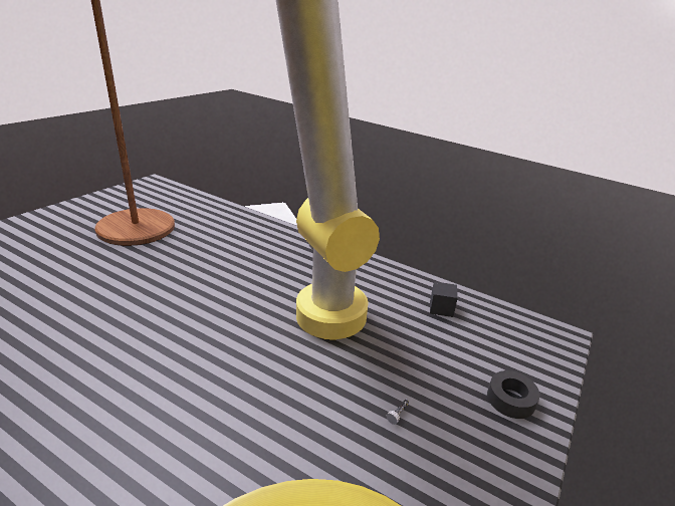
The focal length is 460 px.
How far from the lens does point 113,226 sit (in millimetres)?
828

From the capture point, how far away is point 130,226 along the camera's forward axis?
831 millimetres

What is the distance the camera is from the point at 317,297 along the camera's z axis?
615 mm

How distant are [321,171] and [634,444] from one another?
5.576 ft

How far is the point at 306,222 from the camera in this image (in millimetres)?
576

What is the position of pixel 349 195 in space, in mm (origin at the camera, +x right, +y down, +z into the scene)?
(14, -67, 534)

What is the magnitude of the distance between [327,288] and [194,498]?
27.3 cm

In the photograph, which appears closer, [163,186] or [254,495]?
[254,495]

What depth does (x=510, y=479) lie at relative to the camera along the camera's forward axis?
17.60 inches

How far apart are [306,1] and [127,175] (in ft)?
1.672

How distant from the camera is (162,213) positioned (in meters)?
0.883

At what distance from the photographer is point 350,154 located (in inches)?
20.23

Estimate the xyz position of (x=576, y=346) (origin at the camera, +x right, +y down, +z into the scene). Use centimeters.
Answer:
(34.1, 13.4, 62.7)

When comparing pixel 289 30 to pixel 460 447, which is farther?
pixel 460 447

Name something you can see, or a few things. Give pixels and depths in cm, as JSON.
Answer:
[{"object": "cube", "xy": [443, 299], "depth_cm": 66.2}]

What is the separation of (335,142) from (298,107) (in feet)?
0.168

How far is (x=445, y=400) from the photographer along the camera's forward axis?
53.4 cm

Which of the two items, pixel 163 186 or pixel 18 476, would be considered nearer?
pixel 18 476
